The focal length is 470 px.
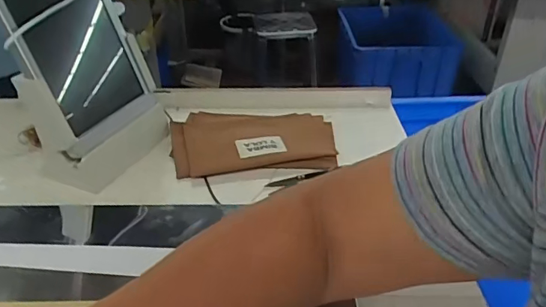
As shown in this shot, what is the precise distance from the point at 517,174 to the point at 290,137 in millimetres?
396

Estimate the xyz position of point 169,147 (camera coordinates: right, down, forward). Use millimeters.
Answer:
(-133, -8, 606)

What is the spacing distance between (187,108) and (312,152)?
0.702 ft

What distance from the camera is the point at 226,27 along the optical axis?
2.737 meters

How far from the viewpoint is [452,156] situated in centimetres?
26.5

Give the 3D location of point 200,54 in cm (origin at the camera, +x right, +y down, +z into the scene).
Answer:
(-43.6, -60.1, 283.4)

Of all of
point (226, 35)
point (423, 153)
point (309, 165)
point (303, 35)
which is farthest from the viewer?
point (226, 35)

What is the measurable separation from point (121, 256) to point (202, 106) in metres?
0.322

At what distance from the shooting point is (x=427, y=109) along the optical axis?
0.812 metres

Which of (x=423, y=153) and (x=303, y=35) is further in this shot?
(x=303, y=35)

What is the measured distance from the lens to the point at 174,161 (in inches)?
22.95

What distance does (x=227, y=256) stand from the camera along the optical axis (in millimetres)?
301

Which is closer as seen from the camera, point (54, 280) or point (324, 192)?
point (324, 192)

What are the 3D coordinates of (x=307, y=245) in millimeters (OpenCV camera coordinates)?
(23, 62, 319)

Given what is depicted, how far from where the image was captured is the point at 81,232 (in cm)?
47.2

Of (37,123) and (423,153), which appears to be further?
(37,123)

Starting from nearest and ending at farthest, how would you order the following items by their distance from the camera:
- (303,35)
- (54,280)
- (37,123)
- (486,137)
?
1. (486,137)
2. (54,280)
3. (37,123)
4. (303,35)

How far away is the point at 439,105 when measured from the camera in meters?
0.822

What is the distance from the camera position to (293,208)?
329 mm

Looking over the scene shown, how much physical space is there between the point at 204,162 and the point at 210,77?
204.0 cm

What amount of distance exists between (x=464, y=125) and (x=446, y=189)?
37 millimetres

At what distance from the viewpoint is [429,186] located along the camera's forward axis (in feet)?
0.898

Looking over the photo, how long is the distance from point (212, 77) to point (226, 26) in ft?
1.228
